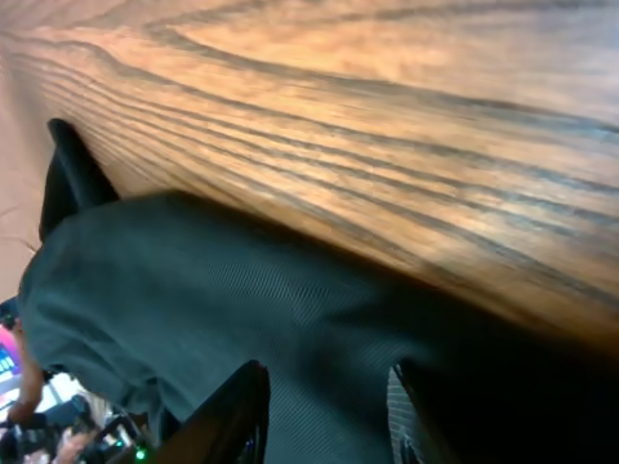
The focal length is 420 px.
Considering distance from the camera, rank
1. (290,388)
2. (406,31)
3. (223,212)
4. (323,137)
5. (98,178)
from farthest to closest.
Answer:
(98,178), (223,212), (290,388), (323,137), (406,31)

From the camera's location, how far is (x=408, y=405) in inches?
2.96

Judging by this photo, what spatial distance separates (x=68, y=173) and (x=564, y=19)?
0.243 meters

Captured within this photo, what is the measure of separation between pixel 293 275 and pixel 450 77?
0.059 metres

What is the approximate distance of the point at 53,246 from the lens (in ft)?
0.628

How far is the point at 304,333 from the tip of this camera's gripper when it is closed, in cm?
1.4

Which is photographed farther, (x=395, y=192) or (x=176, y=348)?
(x=176, y=348)

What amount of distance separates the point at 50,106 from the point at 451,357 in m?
0.273

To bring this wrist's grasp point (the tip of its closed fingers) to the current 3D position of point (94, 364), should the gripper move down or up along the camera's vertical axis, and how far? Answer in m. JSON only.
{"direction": "down", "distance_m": 0.028}

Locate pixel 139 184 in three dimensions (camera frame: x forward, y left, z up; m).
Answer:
(0.189, 0.075, 0.021)

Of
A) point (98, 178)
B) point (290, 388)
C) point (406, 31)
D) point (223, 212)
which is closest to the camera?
point (406, 31)

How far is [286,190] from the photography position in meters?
0.106

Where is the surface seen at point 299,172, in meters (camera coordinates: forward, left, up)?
(0.099, 0.002, 0.014)

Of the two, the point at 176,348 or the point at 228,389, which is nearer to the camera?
the point at 228,389

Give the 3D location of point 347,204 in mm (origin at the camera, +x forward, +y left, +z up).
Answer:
(90, -8, 6)

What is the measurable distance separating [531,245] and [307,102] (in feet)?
0.169

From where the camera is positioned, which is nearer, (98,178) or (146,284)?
(146,284)

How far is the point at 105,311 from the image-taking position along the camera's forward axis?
0.159 meters

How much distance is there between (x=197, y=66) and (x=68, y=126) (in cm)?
16.2

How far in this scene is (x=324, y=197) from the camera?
0.096 m

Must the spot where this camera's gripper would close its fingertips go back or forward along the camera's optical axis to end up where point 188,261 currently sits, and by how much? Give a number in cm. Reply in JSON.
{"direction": "forward", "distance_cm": 3.5}

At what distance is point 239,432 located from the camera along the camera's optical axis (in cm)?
7.3

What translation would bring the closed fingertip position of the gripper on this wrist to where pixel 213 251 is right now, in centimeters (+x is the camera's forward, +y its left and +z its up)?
(2.8, 3.2, 2.9)

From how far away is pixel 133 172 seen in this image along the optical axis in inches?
7.46

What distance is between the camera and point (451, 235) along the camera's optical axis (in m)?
0.073

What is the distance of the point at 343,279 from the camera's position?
0.095 metres
